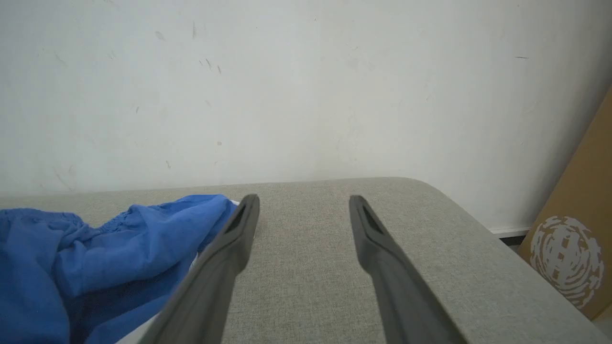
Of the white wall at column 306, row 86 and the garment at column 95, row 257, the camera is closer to the garment.
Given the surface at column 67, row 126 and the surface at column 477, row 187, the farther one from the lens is the surface at column 477, row 187.
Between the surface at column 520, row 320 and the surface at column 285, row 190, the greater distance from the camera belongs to the surface at column 285, row 190.
